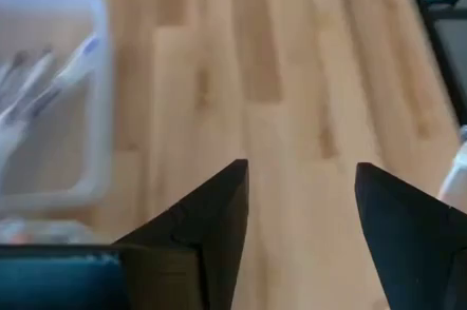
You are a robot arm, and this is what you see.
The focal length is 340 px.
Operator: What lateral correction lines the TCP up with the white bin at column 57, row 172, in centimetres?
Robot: Just about 19.9 centimetres left.
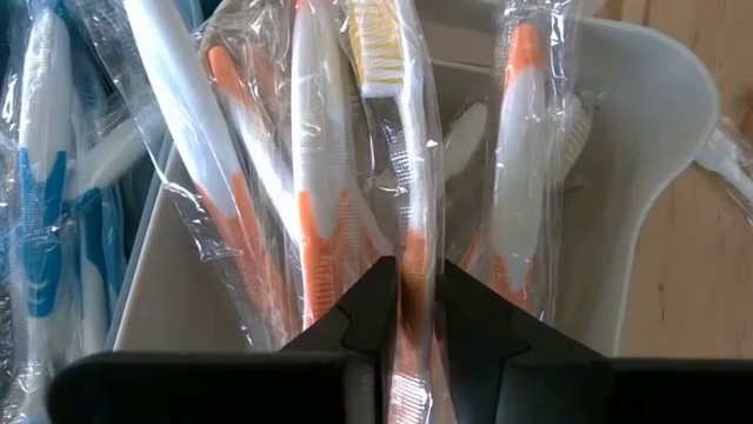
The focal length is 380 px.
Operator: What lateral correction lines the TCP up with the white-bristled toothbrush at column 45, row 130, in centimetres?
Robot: Just about 12.8 centimetres left.
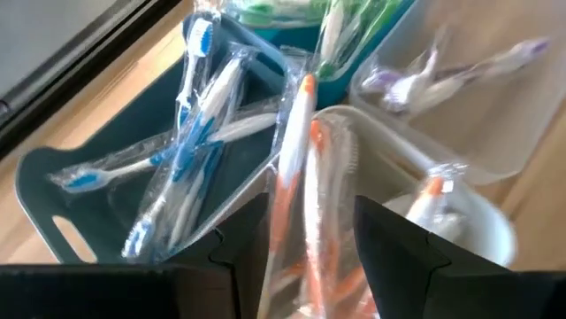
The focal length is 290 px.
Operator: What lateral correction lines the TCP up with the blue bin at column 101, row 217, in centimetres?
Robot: Just about 15.4 centimetres left.
